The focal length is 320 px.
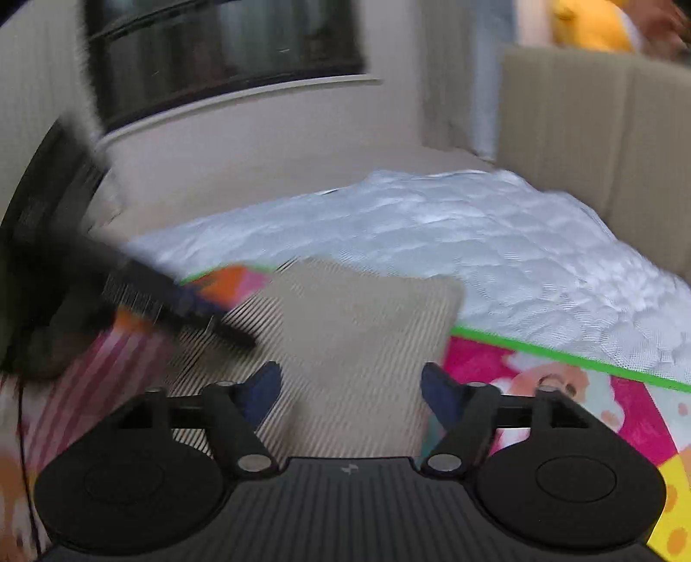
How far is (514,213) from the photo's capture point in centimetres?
46.8

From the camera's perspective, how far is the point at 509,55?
1.740 feet

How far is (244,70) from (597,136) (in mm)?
1366

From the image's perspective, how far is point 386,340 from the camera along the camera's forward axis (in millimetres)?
218

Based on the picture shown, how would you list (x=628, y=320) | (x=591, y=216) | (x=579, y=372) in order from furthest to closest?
(x=591, y=216) → (x=628, y=320) → (x=579, y=372)

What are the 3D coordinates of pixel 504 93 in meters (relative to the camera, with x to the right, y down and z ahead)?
(0.363, -0.473, 0.593)

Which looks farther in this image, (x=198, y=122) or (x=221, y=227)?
(x=198, y=122)

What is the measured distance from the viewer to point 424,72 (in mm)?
1179

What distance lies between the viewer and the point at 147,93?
3.365 ft

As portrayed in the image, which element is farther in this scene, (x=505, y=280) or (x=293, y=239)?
(x=293, y=239)

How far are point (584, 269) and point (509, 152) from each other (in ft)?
1.428

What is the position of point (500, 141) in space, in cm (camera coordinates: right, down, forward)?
(36.3, -36.7, 65.9)

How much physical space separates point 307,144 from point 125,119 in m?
0.872

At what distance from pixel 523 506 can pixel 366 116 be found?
151.2 centimetres

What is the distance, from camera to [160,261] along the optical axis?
1.453 ft

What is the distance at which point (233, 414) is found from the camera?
7.3 centimetres

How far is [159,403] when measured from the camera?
2.83 inches

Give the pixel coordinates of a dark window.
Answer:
[225, 48]
